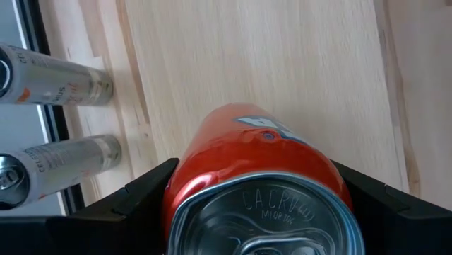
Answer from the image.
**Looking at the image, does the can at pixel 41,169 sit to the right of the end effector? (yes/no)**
No.

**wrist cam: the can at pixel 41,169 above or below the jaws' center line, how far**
Down by 57 millimetres.

